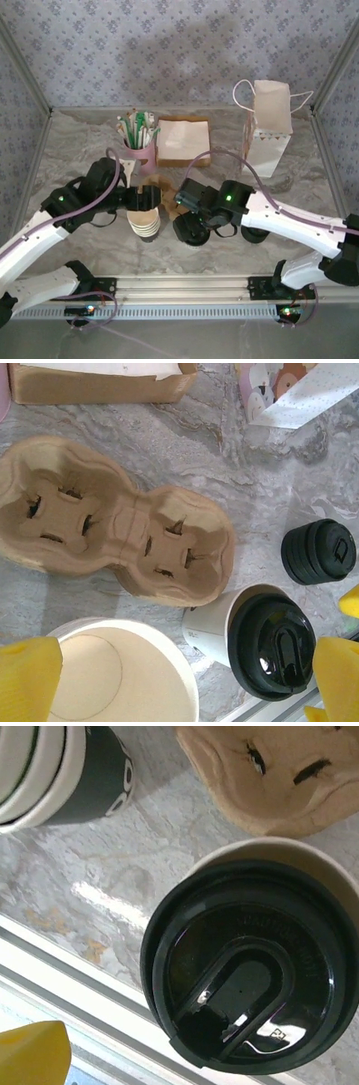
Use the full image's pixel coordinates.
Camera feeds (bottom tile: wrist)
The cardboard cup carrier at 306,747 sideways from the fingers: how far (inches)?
right: 1.7in
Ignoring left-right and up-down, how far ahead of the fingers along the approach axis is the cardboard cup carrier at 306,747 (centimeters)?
approx. 14.4cm
